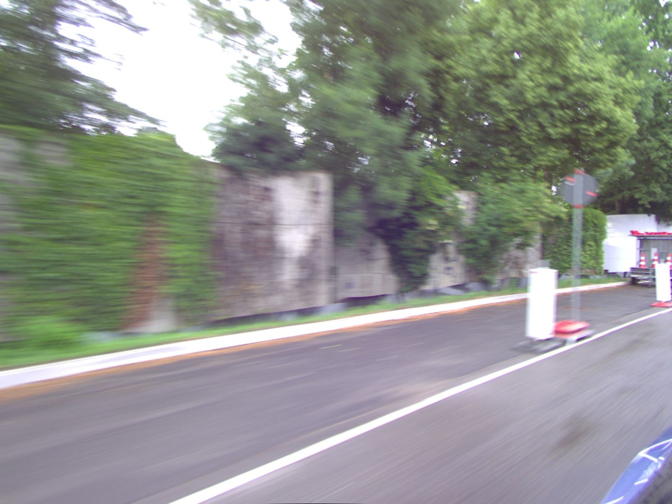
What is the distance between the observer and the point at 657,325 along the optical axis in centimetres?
910

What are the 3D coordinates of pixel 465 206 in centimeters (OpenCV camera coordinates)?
(437, -149, 1426)

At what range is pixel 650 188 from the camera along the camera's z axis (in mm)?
27659

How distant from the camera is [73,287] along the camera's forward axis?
8.08 meters

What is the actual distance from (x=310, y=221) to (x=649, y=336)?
7.99 meters

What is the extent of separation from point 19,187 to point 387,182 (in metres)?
9.88

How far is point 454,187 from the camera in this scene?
55.4ft

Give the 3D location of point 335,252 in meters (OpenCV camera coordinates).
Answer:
(-0.02, 0.01, 14.78)

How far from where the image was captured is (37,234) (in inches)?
308

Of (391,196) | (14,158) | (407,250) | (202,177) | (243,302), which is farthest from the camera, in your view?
(407,250)

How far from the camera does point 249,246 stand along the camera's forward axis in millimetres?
11428

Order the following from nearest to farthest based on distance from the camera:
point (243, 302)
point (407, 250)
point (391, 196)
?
point (243, 302) → point (391, 196) → point (407, 250)

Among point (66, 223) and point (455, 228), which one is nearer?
point (66, 223)

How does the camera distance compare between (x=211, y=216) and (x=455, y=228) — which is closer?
(x=211, y=216)

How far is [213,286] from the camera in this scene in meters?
10.4

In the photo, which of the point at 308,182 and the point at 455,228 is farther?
the point at 455,228

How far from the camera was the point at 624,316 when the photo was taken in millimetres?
10365

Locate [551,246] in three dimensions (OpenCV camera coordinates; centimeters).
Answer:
(1248, -29, 2481)

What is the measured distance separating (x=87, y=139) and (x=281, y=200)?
5.09 m

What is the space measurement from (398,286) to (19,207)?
11825mm

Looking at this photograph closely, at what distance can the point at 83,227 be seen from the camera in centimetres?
818

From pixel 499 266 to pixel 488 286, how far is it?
150 inches

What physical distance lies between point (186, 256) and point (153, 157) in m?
2.07
